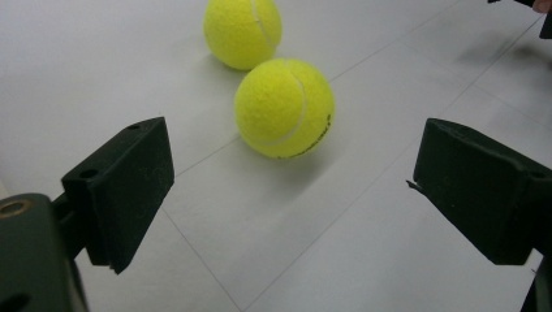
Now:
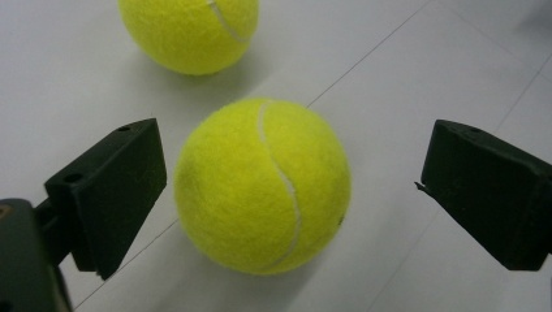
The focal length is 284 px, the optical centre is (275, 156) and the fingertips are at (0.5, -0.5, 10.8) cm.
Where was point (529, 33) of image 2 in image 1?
[466, 61]
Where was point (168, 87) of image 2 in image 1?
[223, 78]
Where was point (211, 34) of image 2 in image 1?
[255, 38]
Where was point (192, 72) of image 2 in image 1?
[241, 64]
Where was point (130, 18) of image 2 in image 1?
[211, 28]
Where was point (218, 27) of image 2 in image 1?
[259, 34]
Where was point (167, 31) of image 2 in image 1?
[232, 34]
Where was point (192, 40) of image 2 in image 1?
[245, 40]
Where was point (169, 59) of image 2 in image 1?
[229, 52]
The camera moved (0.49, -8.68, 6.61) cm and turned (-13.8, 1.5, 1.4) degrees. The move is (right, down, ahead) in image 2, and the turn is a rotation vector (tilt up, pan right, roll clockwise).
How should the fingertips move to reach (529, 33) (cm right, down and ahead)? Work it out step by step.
In image 1: (466, 61)
Lens distortion: small
With the camera's turn undone = (466, 61) rotated by (13.8, -1.5, -1.4) degrees = (474, -26)
Disparity in y = -26 - 33 = -59 px
Pixels from centre = -26 - 156 = -182 px
Depth = (focal length * move down - pixels from centre * move ahead) / disparity = (284 * (-8.68) - (-182) * 6.61) / (-59) = (-2465.12 - (-1203.02)) / (-59) = -1262.1 / (-59) = 21.4 cm
Right of the camera ≈ 19.3 cm
Down from the camera ≈ -9.4 cm
From the fingertips = (right, down, depth) - fingertips = (19.3, -9.4, 21.4) - (0.5, -0.5, 10.8) = (18.8, -8.9, 10.6) cm
Would closing now pinch that exact spot? no
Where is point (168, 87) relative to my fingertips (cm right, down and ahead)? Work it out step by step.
In image 1: (223, 78)
Lens distortion: small
With the camera's turn undone = (223, 78) rotated by (13.8, -1.5, -1.4) degrees = (206, -2)
Disparity in y = -2 - 87 = -89 px
Pixels from centre = -2 - 156 = -158 px
Depth = (focal length * move down - pixels from centre * move ahead) / disparity = (284 * (-8.68) - (-158) * 6.61) / (-89) = (-2465.12 - (-1044.38)) / (-89) = -1420.74 / (-89) = 16.0 cm
Right of the camera = (x - centre x) * depth / focal length = (168 - 275) * 16.0 / 284 = -6.0 cm
Down from the camera = (y - centre y) * depth / focal length = (87 - 156) * 16.0 / 284 = -3.9 cm
From the fingertips = (right, down, depth) - fingertips = (-6.0, -3.9, 16.0) - (0.5, -0.5, 10.8) = (-6.5, -3.4, 5.2) cm
Would closing now pinch that exact spot? no
